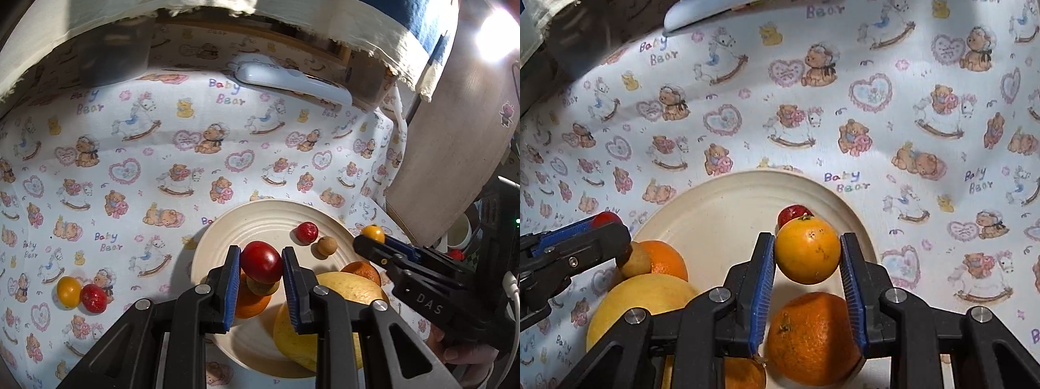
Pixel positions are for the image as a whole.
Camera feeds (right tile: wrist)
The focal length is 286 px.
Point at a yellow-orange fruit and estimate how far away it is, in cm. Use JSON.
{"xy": [808, 249], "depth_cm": 10.5}
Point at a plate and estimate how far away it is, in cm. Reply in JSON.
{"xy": [714, 207], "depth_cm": 22.6}
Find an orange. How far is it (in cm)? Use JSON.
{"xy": [811, 336], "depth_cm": 10.8}
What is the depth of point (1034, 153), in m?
0.229
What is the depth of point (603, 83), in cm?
20.6
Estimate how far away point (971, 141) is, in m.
0.208
